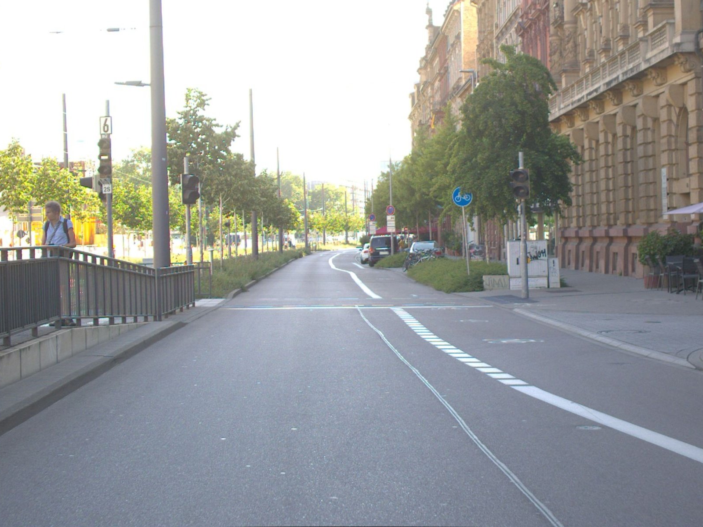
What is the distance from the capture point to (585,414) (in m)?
13.0

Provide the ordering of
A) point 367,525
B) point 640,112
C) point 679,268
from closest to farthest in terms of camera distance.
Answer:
1. point 367,525
2. point 679,268
3. point 640,112

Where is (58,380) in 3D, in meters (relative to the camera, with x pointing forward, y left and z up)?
(14.50, 2.82, -1.12)

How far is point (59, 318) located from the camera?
16.8 m

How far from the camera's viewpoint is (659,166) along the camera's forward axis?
153 feet

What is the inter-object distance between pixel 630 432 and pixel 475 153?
43867 millimetres

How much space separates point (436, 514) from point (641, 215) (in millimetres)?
42761

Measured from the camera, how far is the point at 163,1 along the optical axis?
2988 cm

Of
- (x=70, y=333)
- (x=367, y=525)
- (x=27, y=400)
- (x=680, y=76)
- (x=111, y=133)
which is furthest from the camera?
(x=680, y=76)

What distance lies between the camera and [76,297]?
59.0ft

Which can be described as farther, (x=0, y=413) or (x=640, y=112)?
(x=640, y=112)

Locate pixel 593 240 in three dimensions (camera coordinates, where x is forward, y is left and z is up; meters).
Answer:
(60.05, -9.64, 0.92)

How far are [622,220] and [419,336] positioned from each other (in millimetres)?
31976

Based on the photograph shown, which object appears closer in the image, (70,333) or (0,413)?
(0,413)

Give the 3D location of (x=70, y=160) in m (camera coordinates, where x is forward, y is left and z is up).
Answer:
(76.43, 14.28, 5.20)

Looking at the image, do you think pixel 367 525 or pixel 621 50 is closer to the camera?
pixel 367 525

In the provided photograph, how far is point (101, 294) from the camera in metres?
19.7

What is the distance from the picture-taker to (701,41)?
39.6 m

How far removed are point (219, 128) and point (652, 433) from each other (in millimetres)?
35324

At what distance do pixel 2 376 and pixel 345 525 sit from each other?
604 cm

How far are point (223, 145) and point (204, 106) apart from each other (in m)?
1.34

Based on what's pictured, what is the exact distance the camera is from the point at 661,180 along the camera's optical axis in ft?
153

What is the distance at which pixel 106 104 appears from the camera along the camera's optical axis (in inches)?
1252
